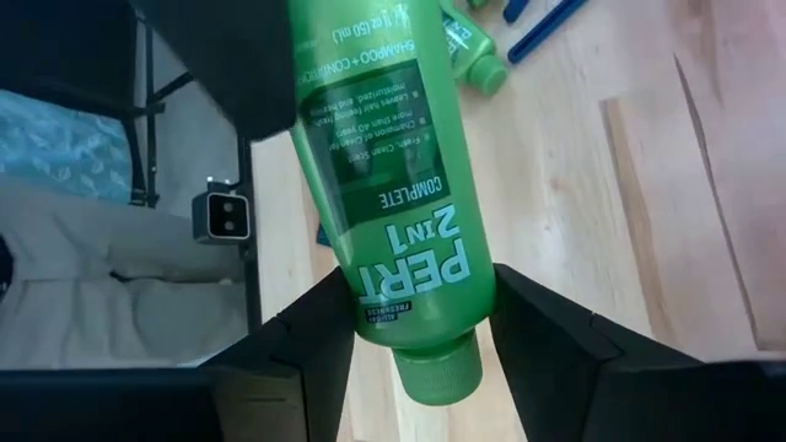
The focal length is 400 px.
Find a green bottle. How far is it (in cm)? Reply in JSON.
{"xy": [377, 130], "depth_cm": 7.9}
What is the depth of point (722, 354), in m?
0.209
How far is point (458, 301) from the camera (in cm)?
9.0
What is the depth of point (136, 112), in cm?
212.2
